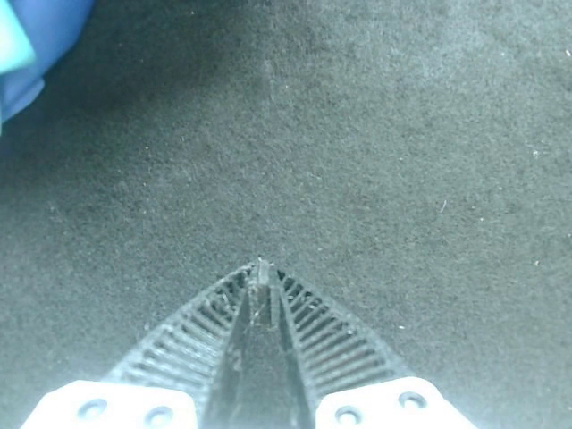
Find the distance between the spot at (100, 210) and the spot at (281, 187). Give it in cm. 6.5 centimetres
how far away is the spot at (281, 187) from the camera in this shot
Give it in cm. 13.9 centimetres
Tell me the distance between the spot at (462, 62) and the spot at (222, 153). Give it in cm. 8.8 centimetres
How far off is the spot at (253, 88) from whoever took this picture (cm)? 14.4 centimetres
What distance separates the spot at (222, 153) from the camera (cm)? 14.2 centimetres
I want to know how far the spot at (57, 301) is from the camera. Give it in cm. 14.2 centimetres
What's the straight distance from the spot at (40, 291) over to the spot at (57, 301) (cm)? 0.7 centimetres
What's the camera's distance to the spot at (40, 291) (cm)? 14.3 centimetres
